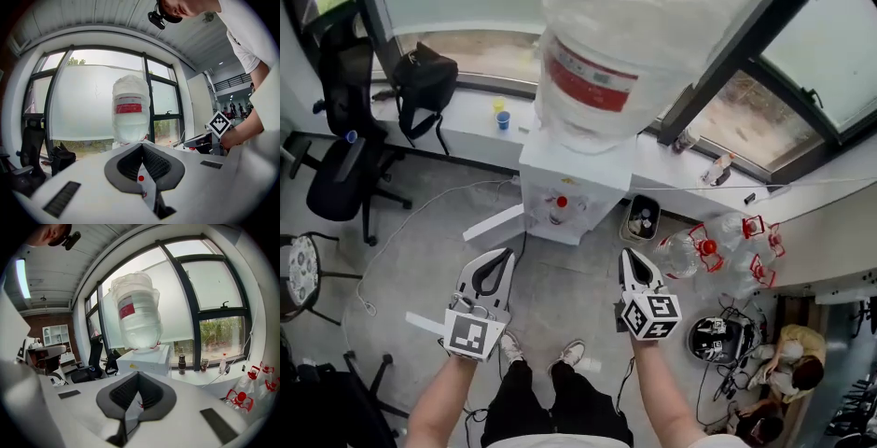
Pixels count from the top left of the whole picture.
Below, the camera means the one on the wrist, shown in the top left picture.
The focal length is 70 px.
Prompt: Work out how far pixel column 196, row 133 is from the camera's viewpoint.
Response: roughly 108.4 centimeters

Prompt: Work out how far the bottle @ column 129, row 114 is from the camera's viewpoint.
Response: roughly 36.3 centimeters

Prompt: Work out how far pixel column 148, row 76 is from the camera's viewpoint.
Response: roughly 115.7 centimeters

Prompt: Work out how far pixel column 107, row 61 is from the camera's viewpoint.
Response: roughly 95.6 centimeters

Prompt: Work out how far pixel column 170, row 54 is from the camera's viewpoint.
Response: roughly 124.7 centimeters

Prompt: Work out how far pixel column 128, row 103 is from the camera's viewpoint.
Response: roughly 36.7 centimeters

